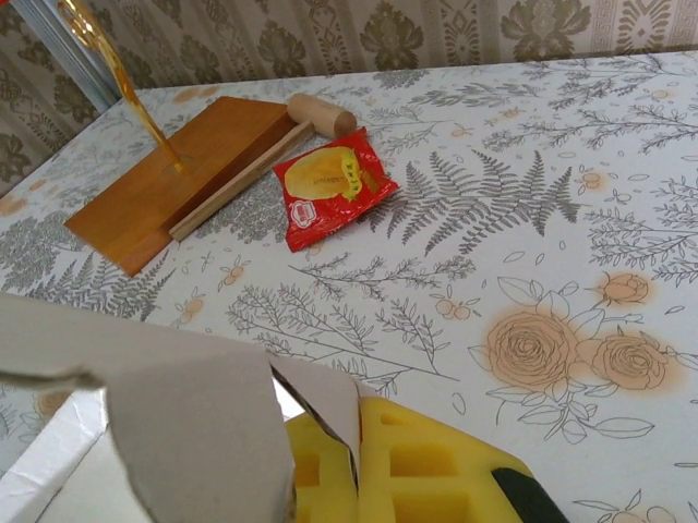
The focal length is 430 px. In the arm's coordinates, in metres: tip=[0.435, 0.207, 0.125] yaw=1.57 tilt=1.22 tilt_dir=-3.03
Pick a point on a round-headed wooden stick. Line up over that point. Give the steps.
Round-headed wooden stick: pixel (325, 119)
Where the gripper would land: (357, 423)
Offset right in the picture ~ -0.044 m
Offset up in the picture ~ 0.296 m
Picture right, in the arm's axes = (cos(yaw), sin(yaw)) = (cos(1.57), sin(1.57)) = (0.001, 1.000)
Picture up, in the arm's axes = (-sin(yaw), cos(yaw)) = (-1.000, 0.001)
Move = offset right * picture right + offset up * picture up = -0.044 * (0.001, 1.000) + 0.296 * (-1.000, 0.001) = (-0.296, -0.044) m
Goal = tip + move = (0.435, 0.207) + (-0.296, -0.044) = (0.139, 0.163) m
Length of the move = sqrt((-0.296)**2 + (-0.044)**2) = 0.299 m
Lined up before moving (within 0.02 m)? 0.299 >= 0.02, so no
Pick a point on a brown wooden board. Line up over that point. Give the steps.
Brown wooden board: pixel (127, 222)
Where the gripper would land: (357, 423)
Offset right in the picture ~ -0.224 m
Offset up in the picture ~ 0.236 m
Picture right, in the arm's axes = (cos(yaw), sin(yaw)) = (cos(1.57), sin(1.57)) = (0.001, 1.000)
Picture up, in the arm's axes = (-sin(yaw), cos(yaw)) = (-1.000, 0.001)
Move = offset right * picture right + offset up * picture up = -0.224 * (0.001, 1.000) + 0.236 * (-1.000, 0.001) = (-0.236, -0.224) m
Goal = tip + move = (0.435, 0.207) + (-0.236, -0.224) = (0.199, -0.017) m
Length of the move = sqrt((-0.236)**2 + (-0.224)**2) = 0.325 m
Lined up before moving (within 0.02 m)? 0.325 >= 0.02, so no
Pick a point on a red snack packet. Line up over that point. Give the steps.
Red snack packet: pixel (338, 180)
Where the gripper would land: (357, 423)
Offset right in the picture ~ -0.036 m
Offset up in the picture ~ 0.223 m
Picture right, in the arm's axes = (cos(yaw), sin(yaw)) = (cos(1.57), sin(1.57)) = (0.001, 1.000)
Picture up, in the arm's axes = (-sin(yaw), cos(yaw)) = (-1.000, 0.001)
Move = offset right * picture right + offset up * picture up = -0.036 * (0.001, 1.000) + 0.223 * (-1.000, 0.001) = (-0.223, -0.036) m
Goal = tip + move = (0.435, 0.207) + (-0.223, -0.036) = (0.212, 0.171) m
Length of the move = sqrt((-0.223)**2 + (-0.036)**2) = 0.226 m
Lined up before moving (within 0.02 m)? 0.226 >= 0.02, so no
